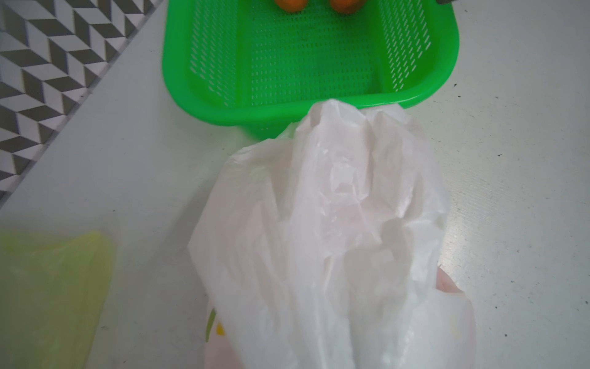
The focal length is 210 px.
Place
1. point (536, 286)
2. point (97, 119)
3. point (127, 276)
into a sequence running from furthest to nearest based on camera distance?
point (97, 119), point (127, 276), point (536, 286)

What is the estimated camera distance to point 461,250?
0.762ft

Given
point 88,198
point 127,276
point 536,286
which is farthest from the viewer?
point 88,198

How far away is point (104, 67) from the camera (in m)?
0.328

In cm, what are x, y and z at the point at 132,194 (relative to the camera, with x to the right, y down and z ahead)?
(-24.0, -0.5, 27.3)

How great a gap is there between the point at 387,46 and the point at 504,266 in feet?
0.904

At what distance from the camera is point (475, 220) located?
0.238m

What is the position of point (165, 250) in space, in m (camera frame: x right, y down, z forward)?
(-0.180, 0.060, 0.252)

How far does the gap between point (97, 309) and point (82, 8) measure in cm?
37.3

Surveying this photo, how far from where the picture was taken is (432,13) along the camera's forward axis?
192 mm

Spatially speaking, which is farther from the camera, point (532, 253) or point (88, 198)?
point (88, 198)

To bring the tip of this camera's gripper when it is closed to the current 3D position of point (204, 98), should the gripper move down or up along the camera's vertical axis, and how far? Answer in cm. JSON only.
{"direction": "up", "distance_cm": 14.6}

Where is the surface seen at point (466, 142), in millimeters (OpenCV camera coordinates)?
(192, -66, 259)

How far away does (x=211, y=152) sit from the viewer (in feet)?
0.920

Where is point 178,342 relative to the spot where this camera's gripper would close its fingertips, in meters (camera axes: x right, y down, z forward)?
(-0.149, 0.098, 0.132)

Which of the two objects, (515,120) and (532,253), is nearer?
(532,253)

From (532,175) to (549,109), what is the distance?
0.091m

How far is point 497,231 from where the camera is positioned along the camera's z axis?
0.769 ft

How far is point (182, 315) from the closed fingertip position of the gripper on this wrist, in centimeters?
21.6

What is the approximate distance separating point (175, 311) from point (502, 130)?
1.455ft

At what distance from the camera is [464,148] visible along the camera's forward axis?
25.7 centimetres

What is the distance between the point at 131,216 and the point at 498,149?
1.537 feet

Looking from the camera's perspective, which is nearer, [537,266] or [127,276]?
[537,266]

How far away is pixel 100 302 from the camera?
9.46 inches

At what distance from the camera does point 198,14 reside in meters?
0.225

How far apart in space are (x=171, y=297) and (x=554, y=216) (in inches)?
17.62

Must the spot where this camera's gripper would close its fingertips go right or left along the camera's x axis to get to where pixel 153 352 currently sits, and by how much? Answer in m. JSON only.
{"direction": "left", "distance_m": 0.176}
